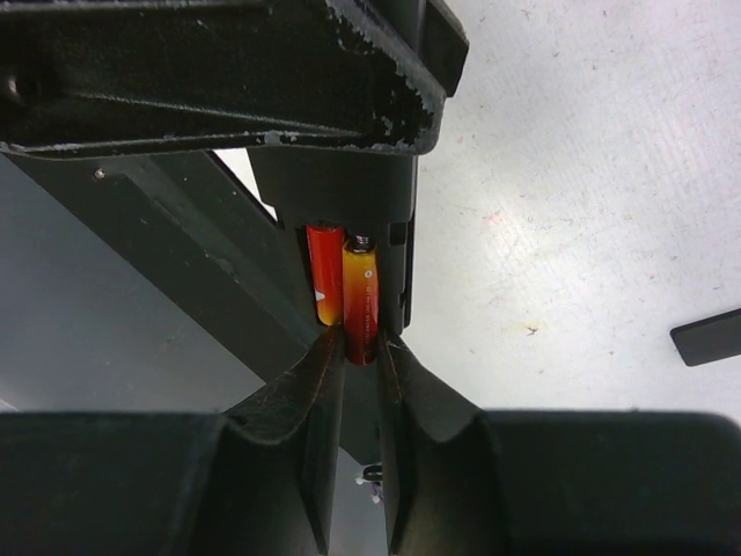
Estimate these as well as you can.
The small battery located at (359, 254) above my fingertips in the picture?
Yes.
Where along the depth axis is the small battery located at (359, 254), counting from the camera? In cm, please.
11.8 centimeters.
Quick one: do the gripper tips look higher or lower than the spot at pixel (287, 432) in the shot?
Higher.
